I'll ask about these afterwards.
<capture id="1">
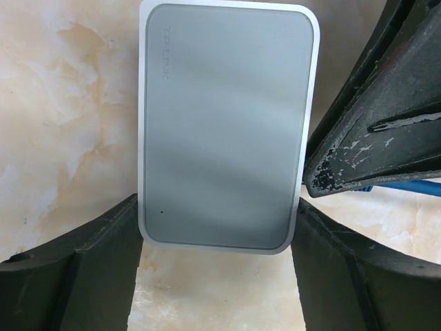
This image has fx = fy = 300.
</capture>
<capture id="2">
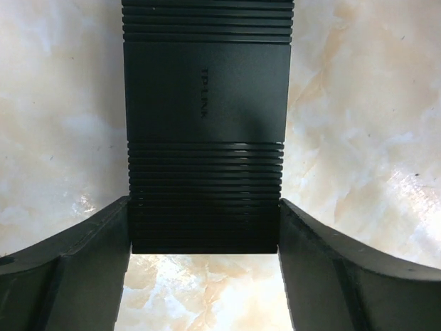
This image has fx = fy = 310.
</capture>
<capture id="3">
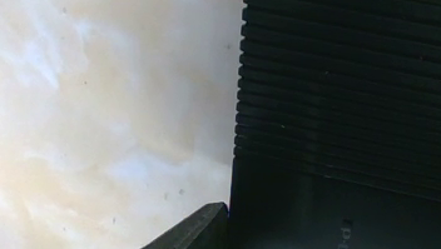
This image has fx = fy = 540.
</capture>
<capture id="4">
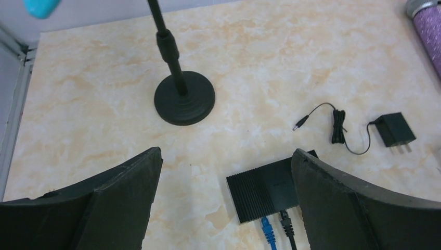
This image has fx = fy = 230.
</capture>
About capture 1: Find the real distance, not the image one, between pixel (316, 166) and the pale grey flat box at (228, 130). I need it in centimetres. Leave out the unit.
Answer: 3.9
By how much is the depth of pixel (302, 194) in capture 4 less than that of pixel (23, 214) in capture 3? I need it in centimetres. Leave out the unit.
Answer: 8.1
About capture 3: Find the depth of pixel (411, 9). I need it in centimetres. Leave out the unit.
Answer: 10.5
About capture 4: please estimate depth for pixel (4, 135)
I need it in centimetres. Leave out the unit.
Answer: 41.2
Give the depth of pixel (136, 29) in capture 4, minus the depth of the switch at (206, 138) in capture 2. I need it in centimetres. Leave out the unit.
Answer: 37.0
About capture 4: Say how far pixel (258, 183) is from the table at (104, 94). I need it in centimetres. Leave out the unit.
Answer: 32.8
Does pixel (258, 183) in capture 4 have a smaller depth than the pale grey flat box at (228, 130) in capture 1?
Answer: no
